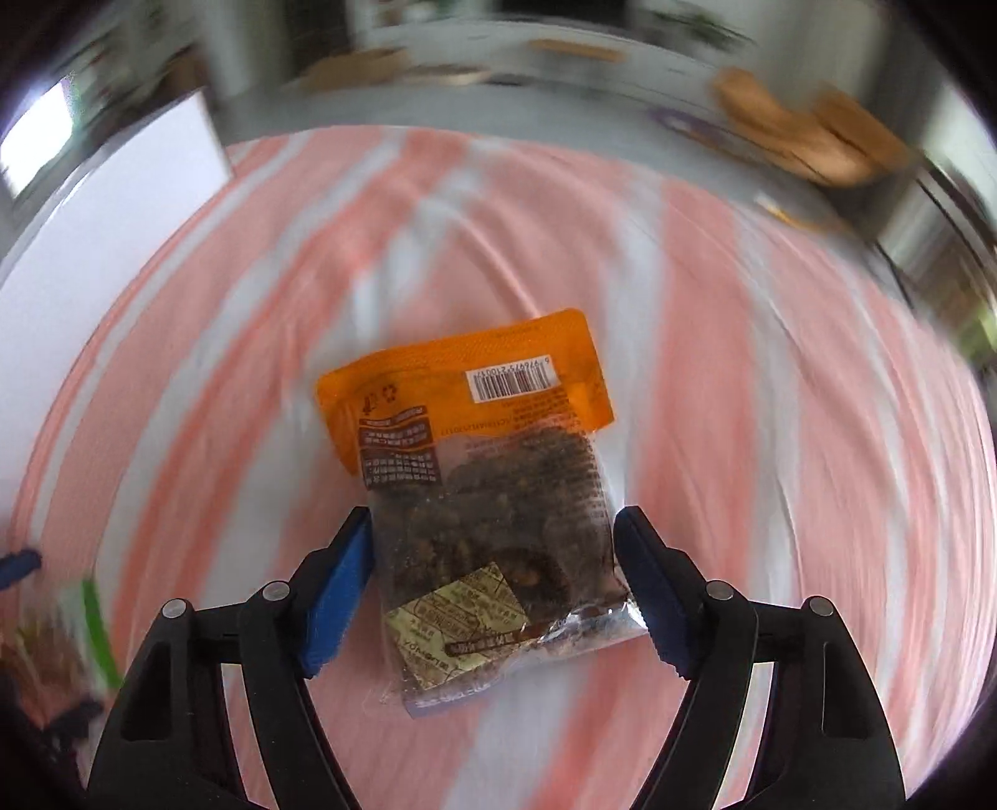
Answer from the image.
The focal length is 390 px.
The orange pouch — how wide is it in reality? I need it in inches. Return JSON.

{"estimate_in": 2.8}

Say the depth of the striped cloth. I need it in inches. Return JSON.

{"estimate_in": 5.4}

How much distance separates the camera from the orange pouch? I need it in inches. Return JSON.

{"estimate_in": 4.9}

